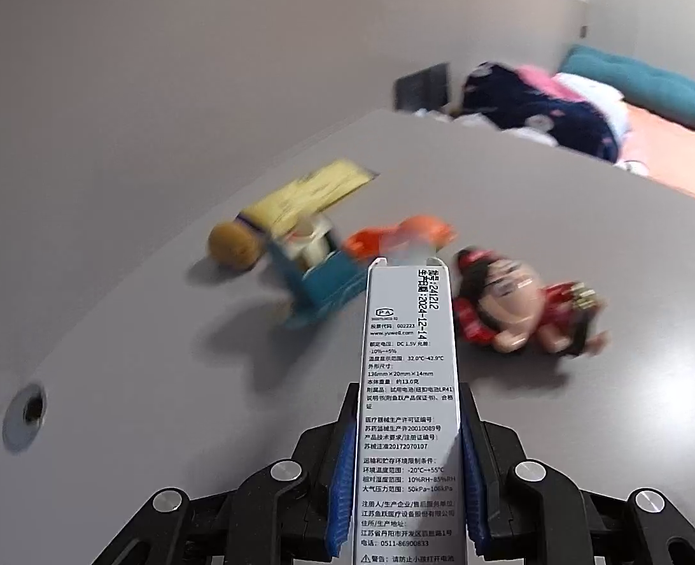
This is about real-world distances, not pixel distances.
1. How far would I have to move to get from point [511, 411] to point [489, 285] in a straight line? Don't use digits.
Three inches
2. Quick one: depth of point [263, 111]? Don't use digits.
Sixteen inches
3. Roughly how much farther back than point [370, 297] is point [317, 324]? Don't use digits.
Five inches
4. For this image, determine the depth of point [261, 208]. Don't use digits.
Thirteen inches
